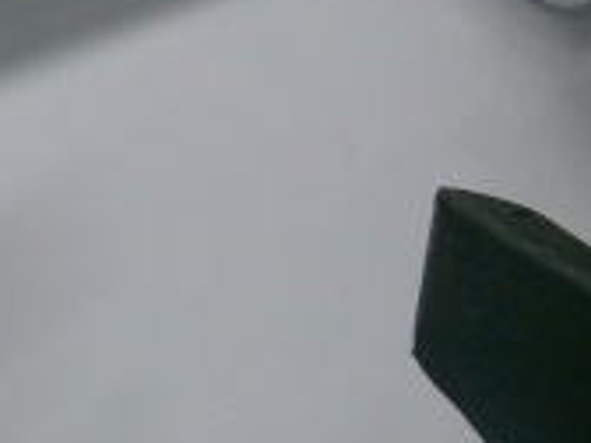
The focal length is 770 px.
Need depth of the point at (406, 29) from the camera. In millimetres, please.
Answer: ~362 mm
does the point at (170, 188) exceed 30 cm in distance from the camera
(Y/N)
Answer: N
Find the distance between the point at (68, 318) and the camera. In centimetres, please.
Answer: ~20.8 cm
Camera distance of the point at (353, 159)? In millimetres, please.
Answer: ~300 mm
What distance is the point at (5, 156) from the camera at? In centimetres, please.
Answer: ~22.5 cm
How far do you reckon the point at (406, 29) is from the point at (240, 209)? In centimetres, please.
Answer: ~14.6 cm
